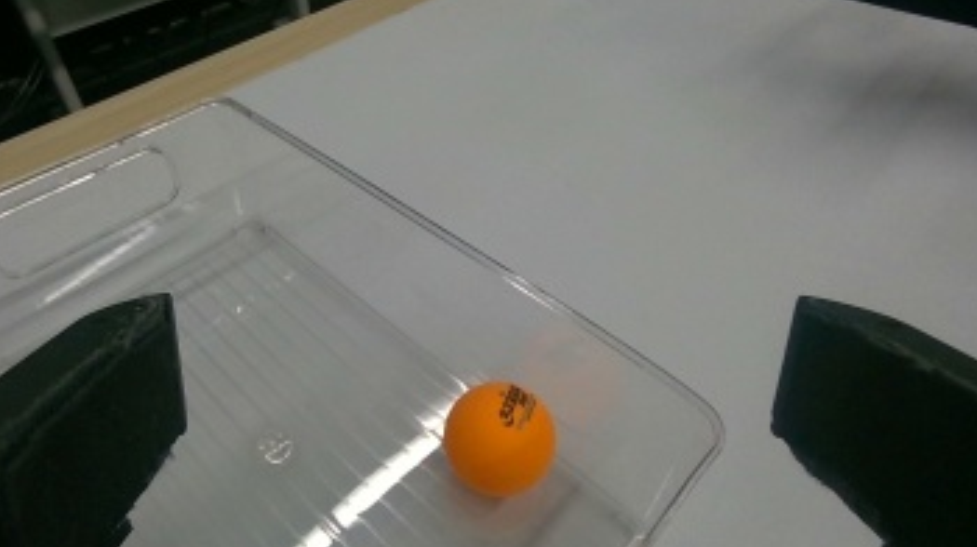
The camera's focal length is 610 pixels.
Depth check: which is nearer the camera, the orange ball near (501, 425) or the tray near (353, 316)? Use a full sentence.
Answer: Between the orange ball near (501, 425) and the tray near (353, 316), the one closer to the camera is the orange ball.
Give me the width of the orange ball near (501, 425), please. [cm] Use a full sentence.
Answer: To grasp the orange ball near (501, 425), the gripper must open about 3.8cm.
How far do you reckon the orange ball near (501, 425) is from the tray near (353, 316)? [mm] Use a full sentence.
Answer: The distance separating the orange ball near (501, 425) and the tray near (353, 316) is roughly 114mm.
